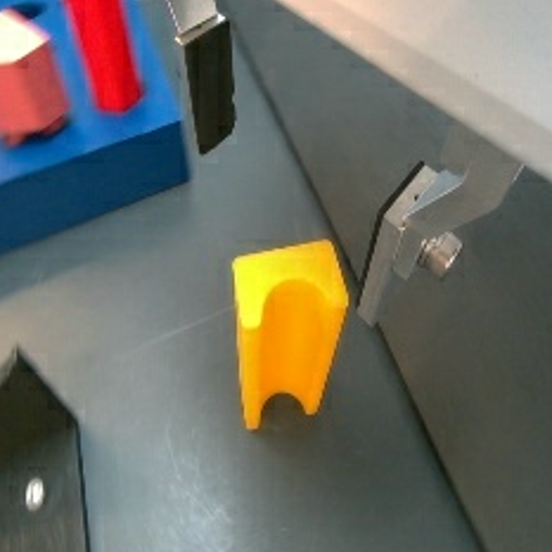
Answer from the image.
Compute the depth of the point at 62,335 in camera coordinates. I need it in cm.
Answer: 25.9
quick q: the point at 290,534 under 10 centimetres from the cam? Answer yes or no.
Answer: no
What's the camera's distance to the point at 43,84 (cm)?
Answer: 25.4
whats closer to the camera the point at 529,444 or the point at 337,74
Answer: point at 529,444
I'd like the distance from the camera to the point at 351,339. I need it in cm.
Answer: 26.8
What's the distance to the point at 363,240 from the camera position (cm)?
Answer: 28.3
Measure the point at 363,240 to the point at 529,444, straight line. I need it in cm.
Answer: 14.0
